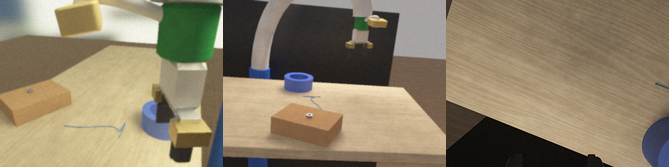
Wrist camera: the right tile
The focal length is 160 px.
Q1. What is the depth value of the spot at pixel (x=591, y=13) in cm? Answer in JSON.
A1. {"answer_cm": 26.2}

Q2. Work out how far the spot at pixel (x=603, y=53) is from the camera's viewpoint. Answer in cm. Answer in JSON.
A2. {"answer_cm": 27.2}

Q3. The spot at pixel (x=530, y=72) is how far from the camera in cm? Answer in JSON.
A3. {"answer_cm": 27.6}

